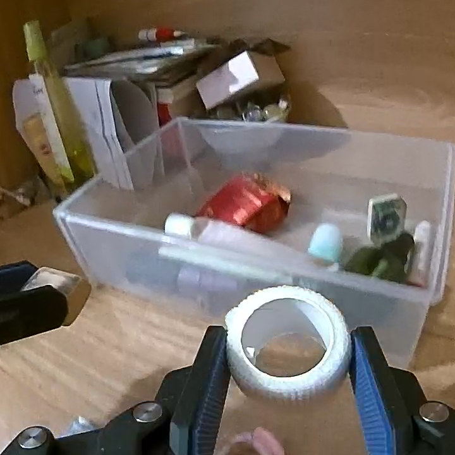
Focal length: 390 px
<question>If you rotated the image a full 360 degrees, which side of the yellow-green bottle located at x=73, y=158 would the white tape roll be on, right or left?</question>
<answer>Right</answer>
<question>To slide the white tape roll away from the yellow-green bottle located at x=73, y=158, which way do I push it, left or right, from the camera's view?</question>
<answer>Right</answer>
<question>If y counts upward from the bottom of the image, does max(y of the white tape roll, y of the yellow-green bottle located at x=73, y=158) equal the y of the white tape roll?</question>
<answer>No</answer>
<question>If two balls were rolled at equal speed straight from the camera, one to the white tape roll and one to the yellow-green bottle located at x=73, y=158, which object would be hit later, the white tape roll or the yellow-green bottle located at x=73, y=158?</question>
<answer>The yellow-green bottle</answer>
